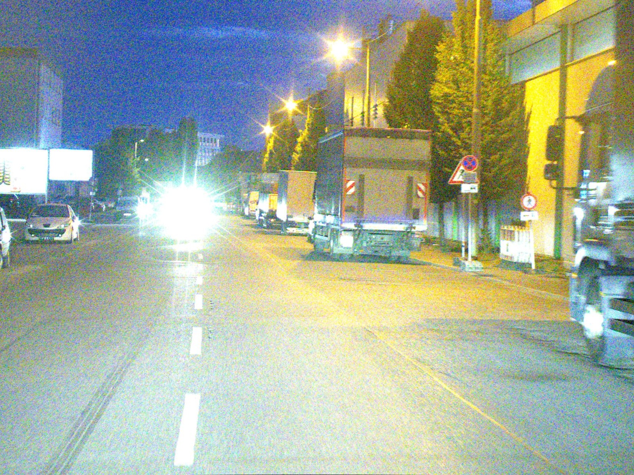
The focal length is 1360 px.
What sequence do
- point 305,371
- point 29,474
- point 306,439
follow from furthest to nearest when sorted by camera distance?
point 305,371
point 306,439
point 29,474

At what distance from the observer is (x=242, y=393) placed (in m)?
11.0

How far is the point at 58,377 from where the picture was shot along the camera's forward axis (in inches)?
469

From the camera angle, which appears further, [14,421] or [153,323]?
[153,323]

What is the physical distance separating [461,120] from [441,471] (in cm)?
3724

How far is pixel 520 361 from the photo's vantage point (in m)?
13.7

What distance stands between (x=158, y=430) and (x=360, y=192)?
29903 mm

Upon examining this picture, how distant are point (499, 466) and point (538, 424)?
5.14 feet

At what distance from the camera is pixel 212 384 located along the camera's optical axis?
1166 centimetres

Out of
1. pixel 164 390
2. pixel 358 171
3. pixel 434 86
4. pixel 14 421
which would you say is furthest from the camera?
pixel 434 86

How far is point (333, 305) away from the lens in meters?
20.5

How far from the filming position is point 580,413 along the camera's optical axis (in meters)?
10.4

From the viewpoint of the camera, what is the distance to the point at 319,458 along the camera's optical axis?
8.45m

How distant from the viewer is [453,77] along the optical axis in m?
44.5

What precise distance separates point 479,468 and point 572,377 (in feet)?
14.8

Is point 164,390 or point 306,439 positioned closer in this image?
point 306,439

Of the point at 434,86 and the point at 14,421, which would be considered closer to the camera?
the point at 14,421

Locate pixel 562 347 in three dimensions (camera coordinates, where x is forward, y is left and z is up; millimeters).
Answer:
(15107, -2725, -1215)

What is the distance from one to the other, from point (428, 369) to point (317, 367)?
1.05 m

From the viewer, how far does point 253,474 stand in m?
7.89

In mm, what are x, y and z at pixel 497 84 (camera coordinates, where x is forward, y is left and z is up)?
(43855, -5817, 4899)

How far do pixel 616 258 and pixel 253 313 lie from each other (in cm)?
659

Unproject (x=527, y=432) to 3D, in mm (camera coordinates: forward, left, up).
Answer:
(9461, -1462, -1345)
